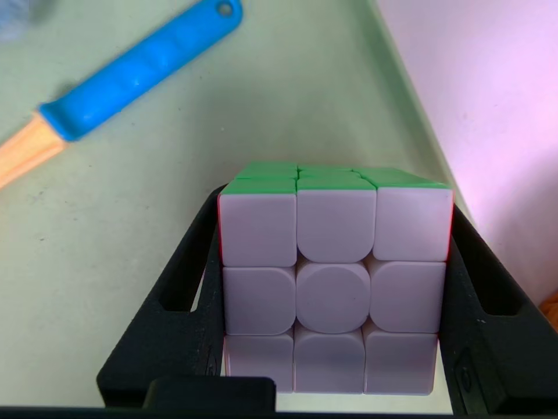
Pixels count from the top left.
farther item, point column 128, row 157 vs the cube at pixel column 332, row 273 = point column 128, row 157
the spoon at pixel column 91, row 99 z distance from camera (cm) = 13.3
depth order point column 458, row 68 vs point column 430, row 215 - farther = point column 458, row 68
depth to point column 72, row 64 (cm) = 13.6
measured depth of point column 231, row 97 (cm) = 14.7
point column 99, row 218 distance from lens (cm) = 14.8
